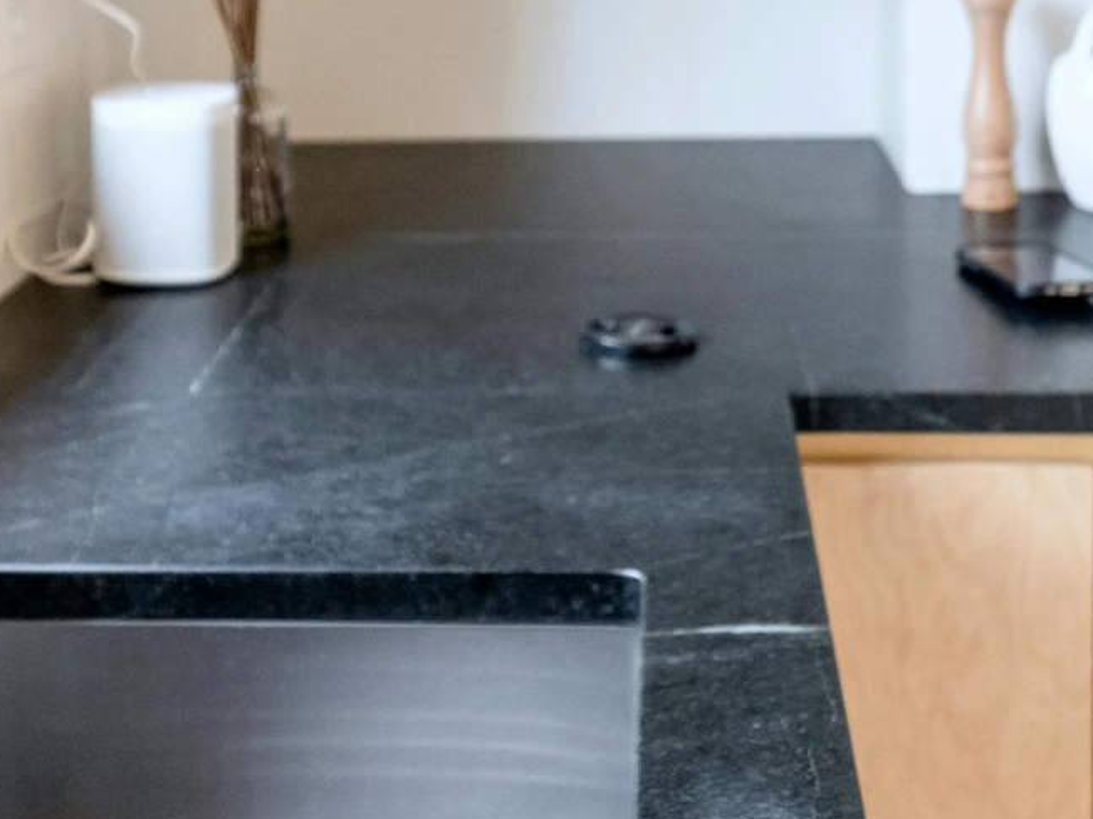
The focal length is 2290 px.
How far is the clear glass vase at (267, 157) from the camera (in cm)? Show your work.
Opposite edges: (252, 73), (256, 265)
Real span ~ 17.9 cm
Span in the image = sqrt((256 - 252)**2 + (265 - 73)**2) = 192 px
Depth = focal length * real span / span in the image = 2290 * 17.9 / 192 = 213.5 cm
